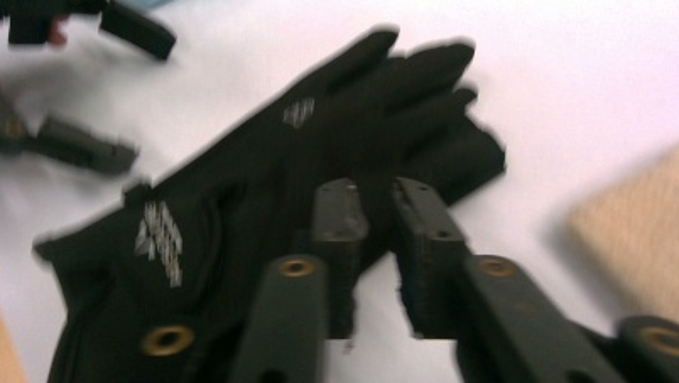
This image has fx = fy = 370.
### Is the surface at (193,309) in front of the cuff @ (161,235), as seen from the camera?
yes

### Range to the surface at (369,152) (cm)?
about 17.6cm

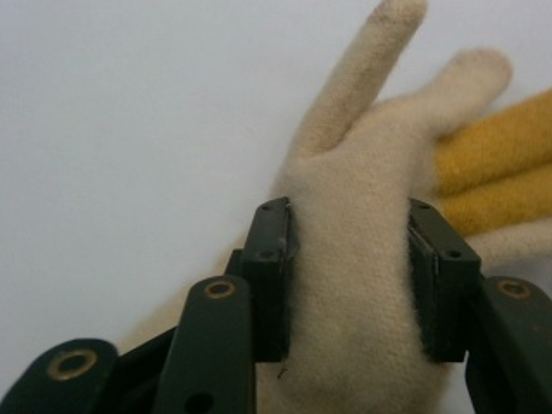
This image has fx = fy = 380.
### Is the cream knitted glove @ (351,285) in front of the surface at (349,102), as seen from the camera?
yes

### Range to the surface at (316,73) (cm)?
about 16.9cm

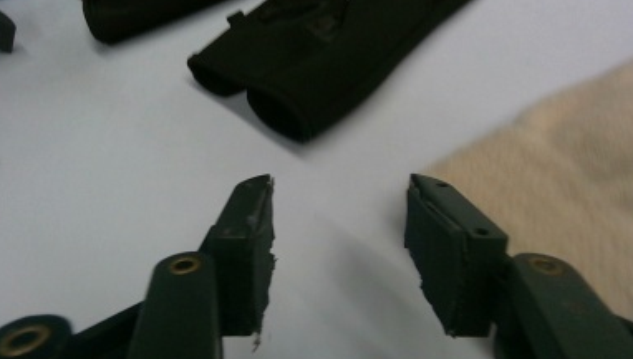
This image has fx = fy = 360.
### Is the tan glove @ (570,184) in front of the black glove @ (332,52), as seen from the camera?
yes

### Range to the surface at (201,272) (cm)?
about 6.6cm

